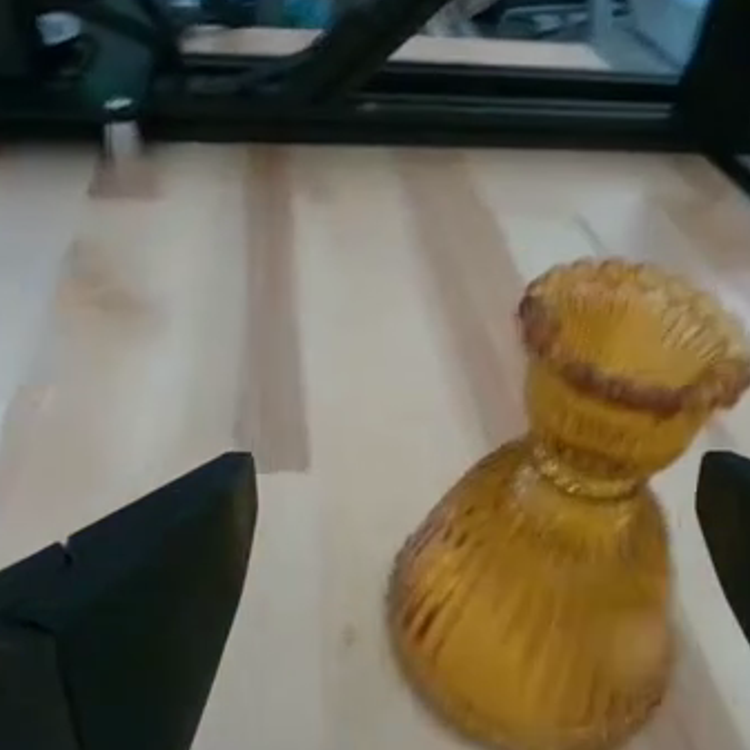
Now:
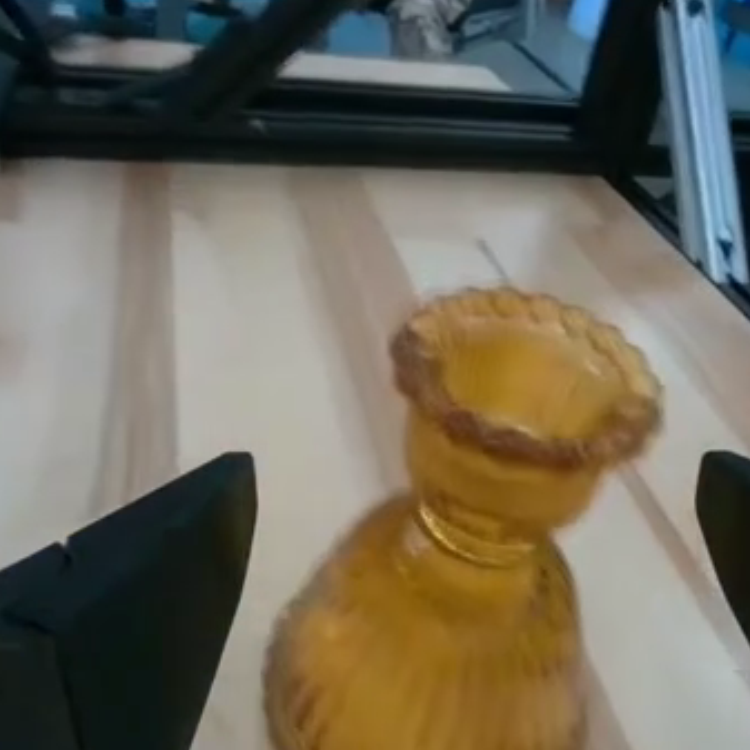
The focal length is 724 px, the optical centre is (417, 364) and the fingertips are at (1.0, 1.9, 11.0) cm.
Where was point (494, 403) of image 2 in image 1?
[604, 358]
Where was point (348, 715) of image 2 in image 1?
[462, 632]
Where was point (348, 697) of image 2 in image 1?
[462, 617]
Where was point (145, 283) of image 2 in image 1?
[271, 257]
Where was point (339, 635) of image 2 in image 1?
[454, 563]
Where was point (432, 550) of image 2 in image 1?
[543, 488]
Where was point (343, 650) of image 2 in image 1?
[458, 577]
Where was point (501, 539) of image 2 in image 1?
[607, 478]
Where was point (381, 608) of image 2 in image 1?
[493, 540]
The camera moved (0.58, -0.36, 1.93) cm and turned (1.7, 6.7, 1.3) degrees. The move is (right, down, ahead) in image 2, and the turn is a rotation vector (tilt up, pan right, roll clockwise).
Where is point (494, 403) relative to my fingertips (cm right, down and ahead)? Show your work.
Same point in image 1: (604, 358)
Lens distortion: small
Without the rotation = (604, 358) rotated by (-1.7, -6.7, -1.3) degrees = (516, 376)
Parallax in y = 376 - 403 = -27 px
Pixels from centre = 376 - 364 = 12 px
Depth = (focal length · move down - pixels from centre · move ahead) / parallax = (724 · (-0.36) - 12 · 1.93) / (-27) = (-260.64 - 23.16) / (-27) = -283.8 / (-27) = 10.5 cm
Right of the camera = (x - centre x) · depth / focal length = (494 - 417) · 10.5 / 724 = 1.1 cm
Down from the camera = (y - centre y) · depth / focal length = (403 - 364) · 10.5 / 724 = 0.6 cm
From the fingertips = (right, down, depth) - fingertips = (1.1, 0.6, 10.5) - (1.0, 1.9, 11.0) = (0.1, -1.3, -0.5) cm
Between the fingers? maybe
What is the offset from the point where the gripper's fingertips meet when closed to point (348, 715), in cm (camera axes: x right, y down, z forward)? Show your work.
Same point in image 1: (462, 632)
Lens distortion: small
Without the rotation = (462, 632) rotated by (-1.7, -6.7, -1.3) degrees = (384, 656)
Parallax in y = 656 - 715 = -59 px
Pixels from centre = 656 - 364 = 292 px
Depth = (focal length · move down - pixels from centre · move ahead) / parallax = (724 · (-0.36) - 292 · 1.93) / (-59) = (-260.64 - 563.56) / (-59) = -824.2 / (-59) = 14.0 cm
Right of the camera = (x - centre x) · depth / focal length = (348 - 417) · 14.0 / 724 = -1.3 cm
Down from the camera = (y - centre y) · depth / focal length = (715 - 364) · 14.0 / 724 = 6.8 cm
From the fingertips = (right, down, depth) - fingertips = (-1.3, 6.8, 14.0) - (1.0, 1.9, 11.0) = (-2.3, 4.9, 3.0) cm
Between the fingers? no
